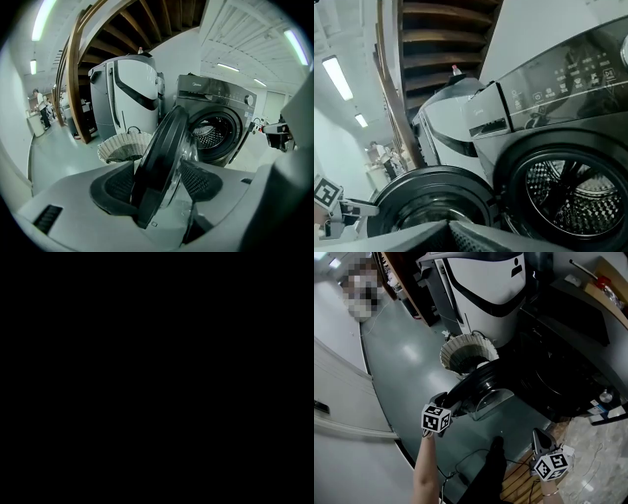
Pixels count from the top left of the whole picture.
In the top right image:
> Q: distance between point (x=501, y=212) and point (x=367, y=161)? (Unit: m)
4.55
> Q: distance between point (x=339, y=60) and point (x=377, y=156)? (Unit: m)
3.11
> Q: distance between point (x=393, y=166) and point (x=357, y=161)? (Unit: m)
1.10
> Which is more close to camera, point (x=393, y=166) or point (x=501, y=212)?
point (x=501, y=212)
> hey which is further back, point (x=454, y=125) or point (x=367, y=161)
point (x=367, y=161)
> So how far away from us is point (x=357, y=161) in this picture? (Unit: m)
2.66
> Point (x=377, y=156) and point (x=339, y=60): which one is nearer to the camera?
point (x=339, y=60)
